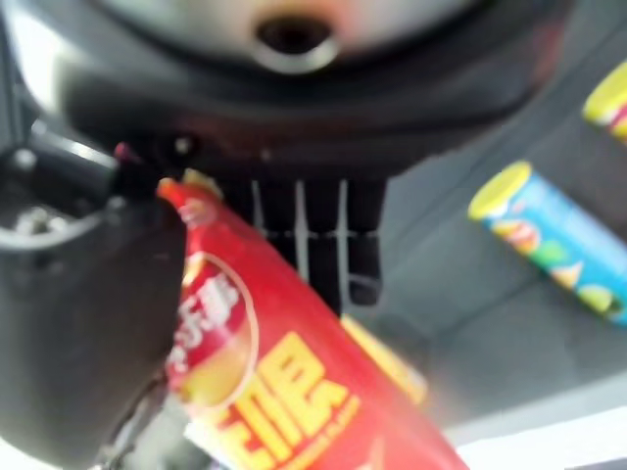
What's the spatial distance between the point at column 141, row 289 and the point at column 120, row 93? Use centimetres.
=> Approx. 4.1 cm.
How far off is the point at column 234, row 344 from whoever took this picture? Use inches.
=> Approx. 3.4 in.
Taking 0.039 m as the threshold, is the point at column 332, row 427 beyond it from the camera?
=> Yes.
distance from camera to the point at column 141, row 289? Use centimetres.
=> Approx. 6.8 cm.
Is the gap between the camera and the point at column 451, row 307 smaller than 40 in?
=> Yes.
